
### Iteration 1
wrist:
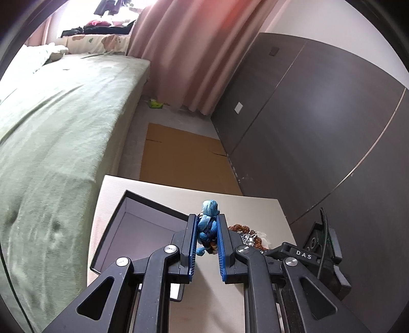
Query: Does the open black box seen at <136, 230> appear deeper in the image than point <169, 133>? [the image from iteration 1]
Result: no
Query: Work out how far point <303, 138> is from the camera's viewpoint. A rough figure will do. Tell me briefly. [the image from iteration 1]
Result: I'd estimate 68 cm.

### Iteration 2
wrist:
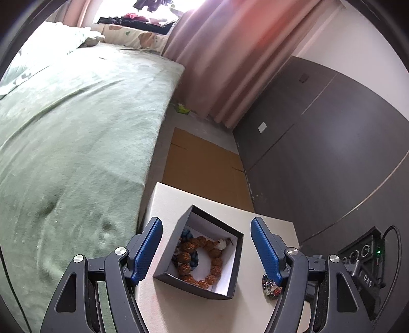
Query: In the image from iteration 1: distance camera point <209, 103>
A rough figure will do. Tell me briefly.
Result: Maybe 149 cm.

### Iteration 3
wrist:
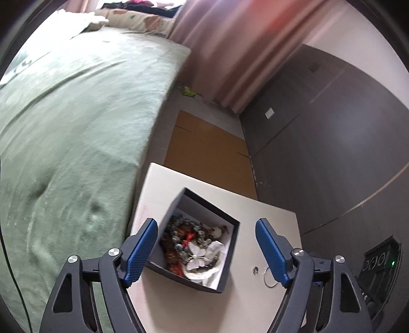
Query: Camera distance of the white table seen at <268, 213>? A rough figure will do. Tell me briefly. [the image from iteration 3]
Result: Looks like 37 cm.
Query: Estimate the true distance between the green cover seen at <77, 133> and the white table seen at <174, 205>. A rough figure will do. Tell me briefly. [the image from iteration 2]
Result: Roughly 27 cm.
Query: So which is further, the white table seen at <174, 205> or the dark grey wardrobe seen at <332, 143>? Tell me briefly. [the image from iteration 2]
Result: The dark grey wardrobe is more distant.
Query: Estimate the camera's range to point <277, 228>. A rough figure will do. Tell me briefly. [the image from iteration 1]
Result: 34 cm, roughly.
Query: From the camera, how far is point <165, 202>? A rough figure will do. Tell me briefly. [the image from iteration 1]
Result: Roughly 27 cm from the viewpoint.
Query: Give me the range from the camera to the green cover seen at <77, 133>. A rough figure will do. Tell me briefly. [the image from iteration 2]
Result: Approximately 25 cm.
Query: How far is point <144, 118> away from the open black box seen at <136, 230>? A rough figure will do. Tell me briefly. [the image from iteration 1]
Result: approx 122 cm
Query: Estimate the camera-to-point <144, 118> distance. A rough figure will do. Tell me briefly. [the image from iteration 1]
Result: It's 120 cm away.
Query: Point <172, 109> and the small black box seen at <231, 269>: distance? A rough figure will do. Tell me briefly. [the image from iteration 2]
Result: 152 cm or so.
